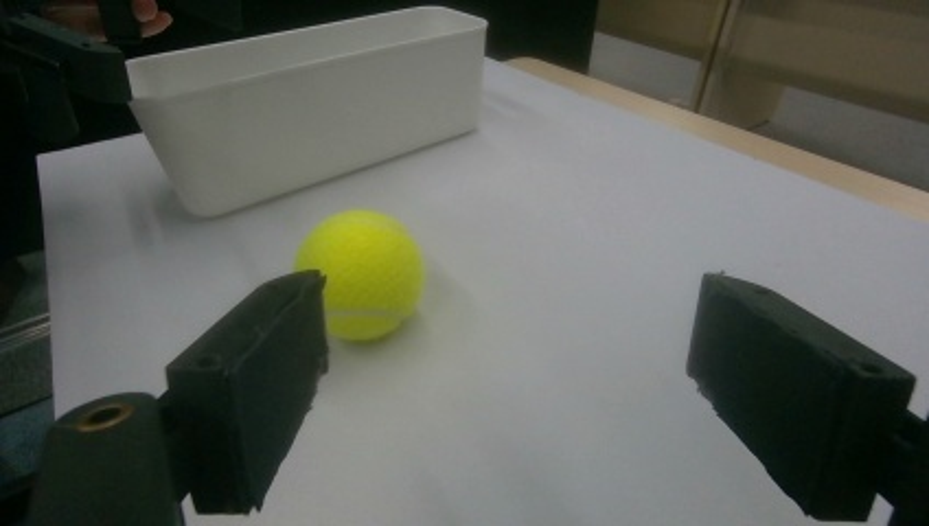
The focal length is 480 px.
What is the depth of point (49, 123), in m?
0.269
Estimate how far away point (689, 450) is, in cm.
20.7
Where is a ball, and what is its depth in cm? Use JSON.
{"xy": [360, 272], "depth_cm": 21.7}
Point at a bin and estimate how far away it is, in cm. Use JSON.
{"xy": [305, 104], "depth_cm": 33.9}
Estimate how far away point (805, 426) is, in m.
0.069
